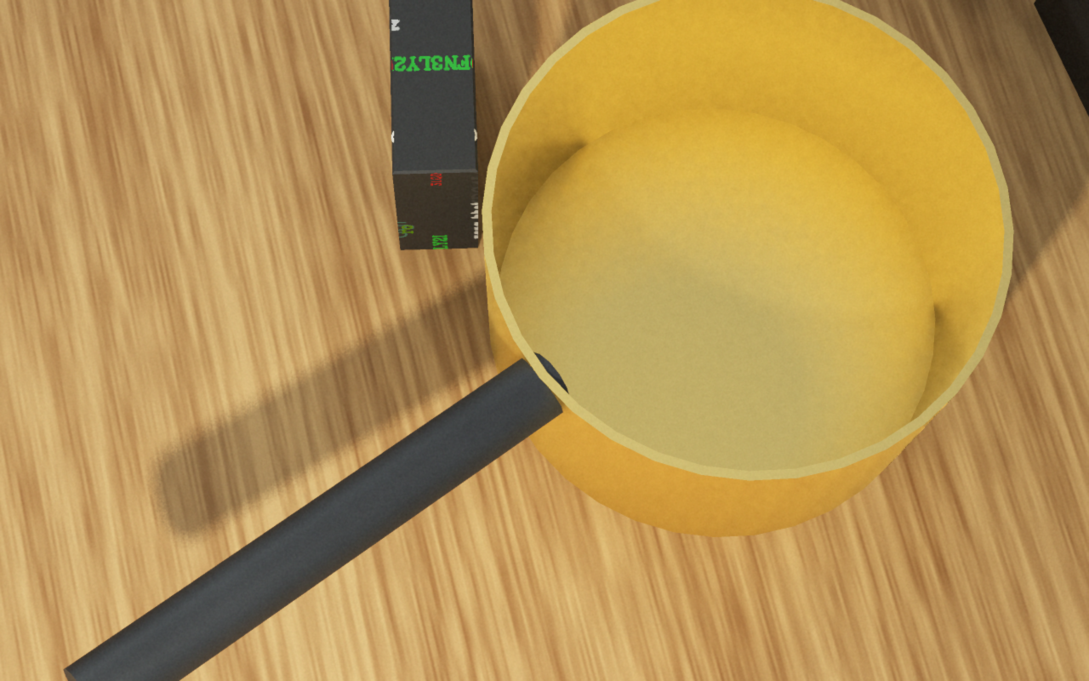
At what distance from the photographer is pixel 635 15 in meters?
0.674

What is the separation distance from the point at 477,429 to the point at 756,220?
175mm

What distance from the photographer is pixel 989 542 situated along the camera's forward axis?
0.717m

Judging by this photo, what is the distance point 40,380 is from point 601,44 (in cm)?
23.2

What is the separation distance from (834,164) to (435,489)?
0.741ft

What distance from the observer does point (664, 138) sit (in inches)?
29.75

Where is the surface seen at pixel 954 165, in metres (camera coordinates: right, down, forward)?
(0.138, -0.059, 0.688)

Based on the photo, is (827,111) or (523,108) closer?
(523,108)

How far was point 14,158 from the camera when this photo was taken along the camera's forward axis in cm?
74.9

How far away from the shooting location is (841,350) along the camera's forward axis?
73.3 cm

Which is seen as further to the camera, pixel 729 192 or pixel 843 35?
pixel 729 192

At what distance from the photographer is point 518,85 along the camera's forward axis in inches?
30.10

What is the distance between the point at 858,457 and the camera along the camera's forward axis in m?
0.627

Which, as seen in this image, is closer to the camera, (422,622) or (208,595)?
(208,595)

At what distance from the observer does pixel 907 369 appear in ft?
2.399

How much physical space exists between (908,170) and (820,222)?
4.0 cm

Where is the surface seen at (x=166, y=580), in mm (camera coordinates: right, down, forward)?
(-131, 83, 704)
